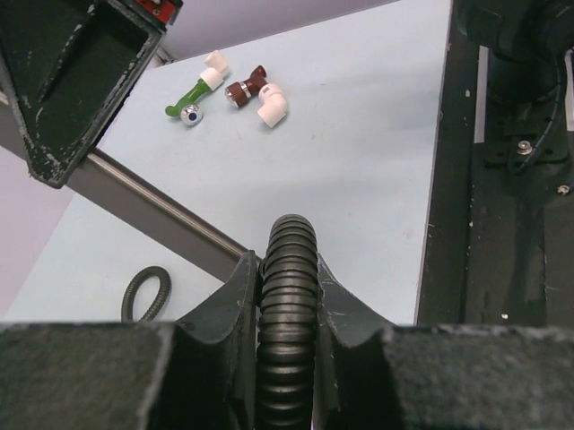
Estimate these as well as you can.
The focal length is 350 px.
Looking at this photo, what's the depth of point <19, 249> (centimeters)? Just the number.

64.6

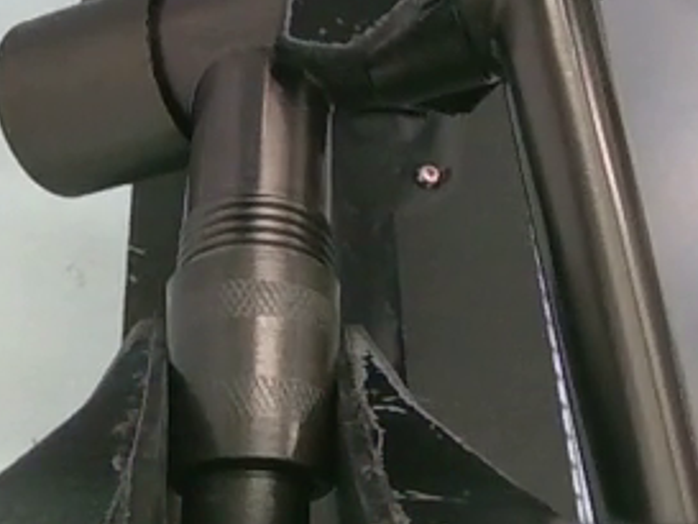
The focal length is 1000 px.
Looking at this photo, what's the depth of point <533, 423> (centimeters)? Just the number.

36.7

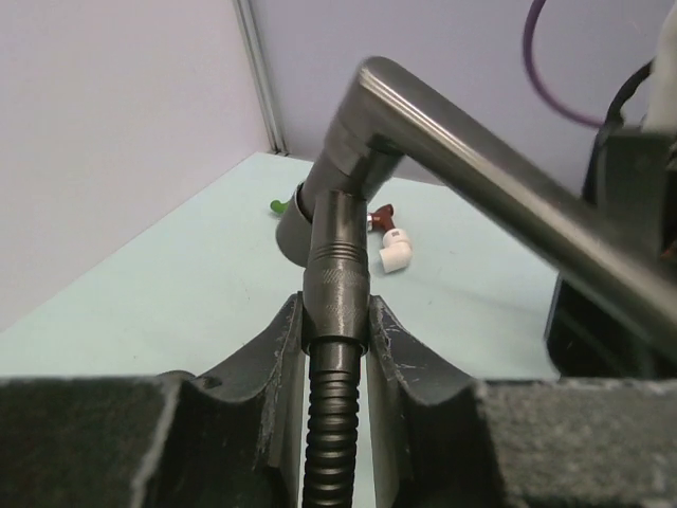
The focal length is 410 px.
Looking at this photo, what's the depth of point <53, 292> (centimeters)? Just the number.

64.6

